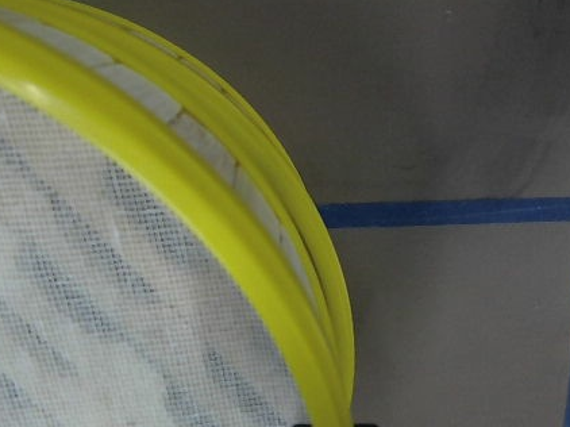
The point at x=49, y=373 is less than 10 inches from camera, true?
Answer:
yes
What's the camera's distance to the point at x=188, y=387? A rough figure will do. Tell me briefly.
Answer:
In this image, the depth of the point at x=188, y=387 is roughly 17 centimetres.
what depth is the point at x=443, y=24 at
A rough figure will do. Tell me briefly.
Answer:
Along the camera's viewing axis, the point at x=443, y=24 is 23 centimetres out.
